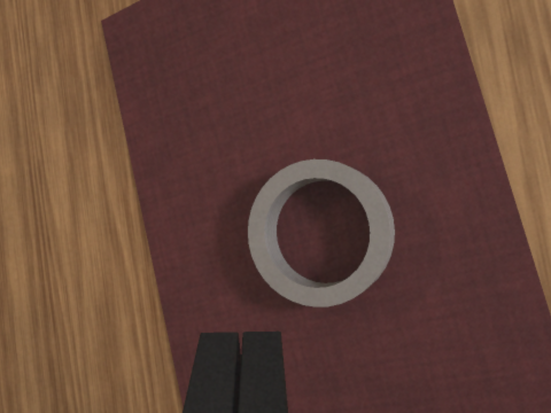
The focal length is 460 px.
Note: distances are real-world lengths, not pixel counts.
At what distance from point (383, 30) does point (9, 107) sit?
1.224 ft

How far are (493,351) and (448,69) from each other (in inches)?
7.46

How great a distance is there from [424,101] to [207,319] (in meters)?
0.236

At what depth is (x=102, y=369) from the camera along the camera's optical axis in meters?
0.414

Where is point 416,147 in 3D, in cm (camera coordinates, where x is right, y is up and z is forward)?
(9.7, 4.1, 31.6)

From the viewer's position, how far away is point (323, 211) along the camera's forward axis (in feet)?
1.114

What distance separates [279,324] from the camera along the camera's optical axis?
1.149 feet

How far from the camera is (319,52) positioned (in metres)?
0.343

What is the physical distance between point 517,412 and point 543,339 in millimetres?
50

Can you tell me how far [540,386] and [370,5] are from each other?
280 mm

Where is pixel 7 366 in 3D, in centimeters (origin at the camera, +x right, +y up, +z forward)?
(-26.6, -15.9, 45.8)

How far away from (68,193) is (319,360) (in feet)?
0.912

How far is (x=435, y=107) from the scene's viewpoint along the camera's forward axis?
0.312 metres

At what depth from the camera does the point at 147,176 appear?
15.68 inches

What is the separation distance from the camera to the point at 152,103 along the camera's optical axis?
15.67 inches

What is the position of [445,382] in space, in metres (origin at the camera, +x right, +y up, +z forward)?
(0.114, -0.118, 0.306)

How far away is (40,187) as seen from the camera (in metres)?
0.447

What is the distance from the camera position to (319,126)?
1.122ft
